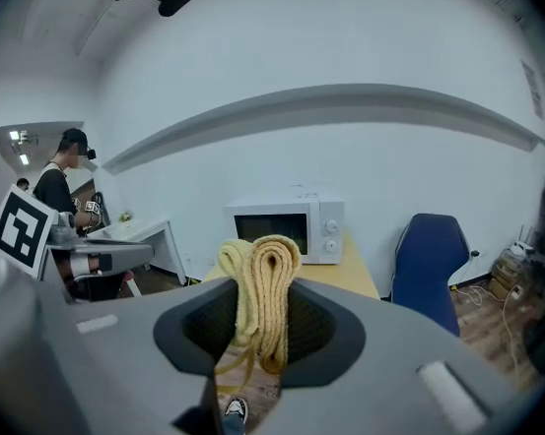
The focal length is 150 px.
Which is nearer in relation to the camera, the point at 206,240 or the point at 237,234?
the point at 237,234

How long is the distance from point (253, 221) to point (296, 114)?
687mm

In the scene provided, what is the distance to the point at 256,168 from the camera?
3.012 ft

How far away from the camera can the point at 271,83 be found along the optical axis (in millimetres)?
590

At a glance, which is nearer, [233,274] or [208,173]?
[233,274]

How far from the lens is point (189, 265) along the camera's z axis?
55.53 inches

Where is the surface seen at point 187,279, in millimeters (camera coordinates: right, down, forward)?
(-959, 724, 1500)

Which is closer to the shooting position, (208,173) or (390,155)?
(390,155)

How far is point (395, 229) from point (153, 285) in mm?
2366

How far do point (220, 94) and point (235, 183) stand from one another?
0.568 metres

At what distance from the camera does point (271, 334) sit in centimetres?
8.4

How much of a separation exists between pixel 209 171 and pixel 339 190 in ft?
2.933

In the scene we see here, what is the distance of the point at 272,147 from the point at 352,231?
0.735 meters

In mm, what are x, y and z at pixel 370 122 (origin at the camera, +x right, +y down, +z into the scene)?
(570, -531, 680)

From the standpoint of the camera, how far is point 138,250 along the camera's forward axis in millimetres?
143

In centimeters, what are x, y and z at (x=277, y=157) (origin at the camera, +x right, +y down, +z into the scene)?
(3.3, -36.4, 86.7)

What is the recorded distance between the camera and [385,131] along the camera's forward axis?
2.206ft

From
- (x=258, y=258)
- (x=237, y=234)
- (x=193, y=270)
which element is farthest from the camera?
(x=193, y=270)

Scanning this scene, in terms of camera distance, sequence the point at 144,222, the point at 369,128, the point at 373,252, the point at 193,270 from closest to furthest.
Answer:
the point at 369,128 < the point at 373,252 < the point at 144,222 < the point at 193,270

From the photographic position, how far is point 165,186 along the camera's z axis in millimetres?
1153

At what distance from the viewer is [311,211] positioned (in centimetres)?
48.8

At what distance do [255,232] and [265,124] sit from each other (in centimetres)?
67.5

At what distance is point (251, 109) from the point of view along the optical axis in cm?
79.5
